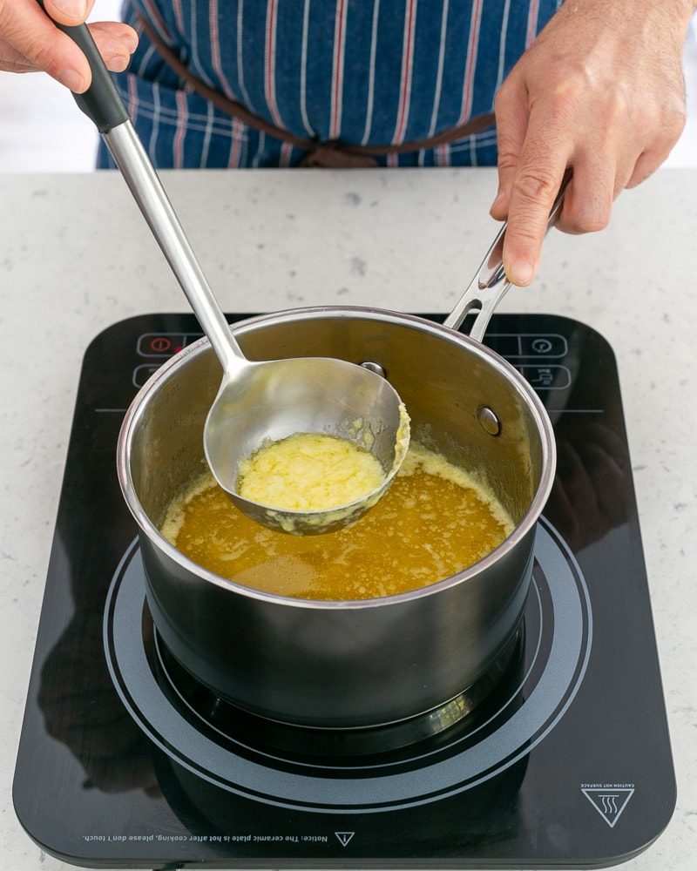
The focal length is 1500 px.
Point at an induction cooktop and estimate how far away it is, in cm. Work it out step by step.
Location: (354, 785)
Edges: (30, 706), (652, 654)
Apparent span = sqrt((652 - 30)^2 + (706 - 654)^2) = 624 px
Actual span: about 25.7 cm
Distance from the camera = focal length * actual span / apparent span = 1500 * 25.7 / 624 = 61.8 cm
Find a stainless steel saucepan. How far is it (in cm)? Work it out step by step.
Location: (362, 631)
Edges: (235, 701), (562, 192)
Apparent span = sqrt((562 - 235)^2 + (701 - 192)^2) = 605 px
Actual span: about 24.2 cm
Distance from the camera = focal length * actual span / apparent span = 1500 * 24.2 / 605 = 60.0 cm
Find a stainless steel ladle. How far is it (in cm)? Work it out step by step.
Location: (245, 380)
Edges: (57, 24), (360, 516)
Apparent span = sqrt((360 - 57)^2 + (516 - 24)^2) = 578 px
Actual span: about 26.1 cm
Distance from the camera = focal length * actual span / apparent span = 1500 * 26.1 / 578 = 67.7 cm
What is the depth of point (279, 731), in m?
0.621
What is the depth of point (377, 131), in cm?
91.2
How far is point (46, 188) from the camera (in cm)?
86.8
